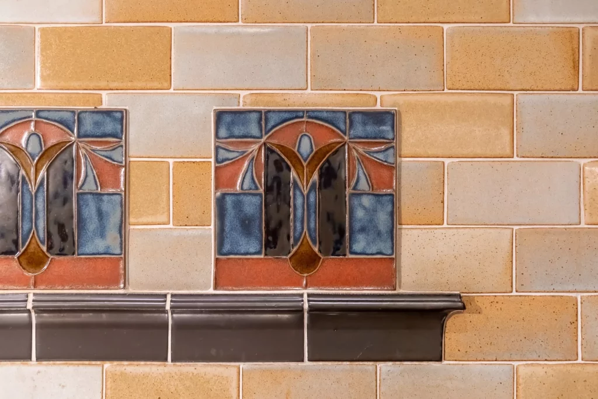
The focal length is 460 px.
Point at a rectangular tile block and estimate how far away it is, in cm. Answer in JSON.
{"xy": [376, 57], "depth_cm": 52.1}
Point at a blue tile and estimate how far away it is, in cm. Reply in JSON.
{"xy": [239, 224], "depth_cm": 51.7}
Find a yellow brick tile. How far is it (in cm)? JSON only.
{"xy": [104, 57], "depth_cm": 51.9}
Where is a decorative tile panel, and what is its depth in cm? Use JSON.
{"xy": [303, 198], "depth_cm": 51.5}
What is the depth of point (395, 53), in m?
0.521
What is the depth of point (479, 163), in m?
0.521
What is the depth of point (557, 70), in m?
0.522
